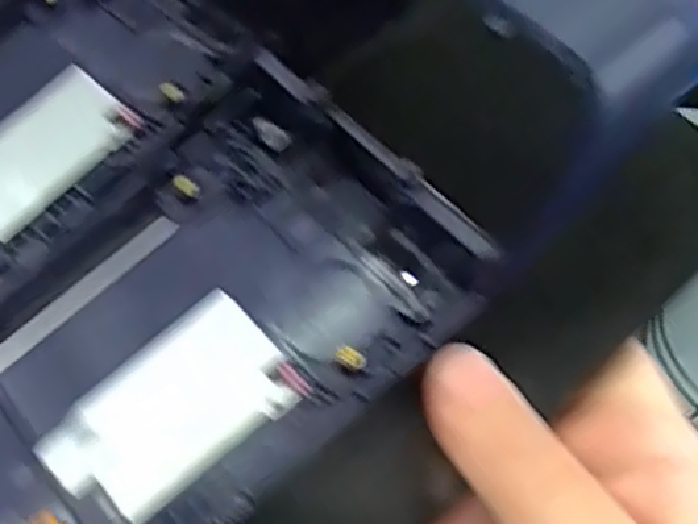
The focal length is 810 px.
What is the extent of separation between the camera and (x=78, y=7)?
0.242 m

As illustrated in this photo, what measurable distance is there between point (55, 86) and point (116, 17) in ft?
0.094

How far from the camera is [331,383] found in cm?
17.4

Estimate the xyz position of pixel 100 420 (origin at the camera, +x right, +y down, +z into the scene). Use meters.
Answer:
(-0.057, 0.036, 0.176)

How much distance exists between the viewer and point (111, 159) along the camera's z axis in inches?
8.31

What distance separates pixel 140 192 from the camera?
0.203m

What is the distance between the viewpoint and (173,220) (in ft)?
0.653

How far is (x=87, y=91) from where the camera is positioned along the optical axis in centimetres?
22.2

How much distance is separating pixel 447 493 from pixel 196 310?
70mm

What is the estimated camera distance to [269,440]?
171 millimetres

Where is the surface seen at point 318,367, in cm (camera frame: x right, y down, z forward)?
(-0.7, 2.3, 17.6)

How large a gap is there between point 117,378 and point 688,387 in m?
1.212

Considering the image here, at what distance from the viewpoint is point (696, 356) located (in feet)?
4.653

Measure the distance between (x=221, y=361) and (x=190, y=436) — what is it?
18 mm

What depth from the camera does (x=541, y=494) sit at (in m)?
0.160

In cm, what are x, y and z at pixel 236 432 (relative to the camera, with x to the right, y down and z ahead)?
(-2.5, 3.7, 17.2)
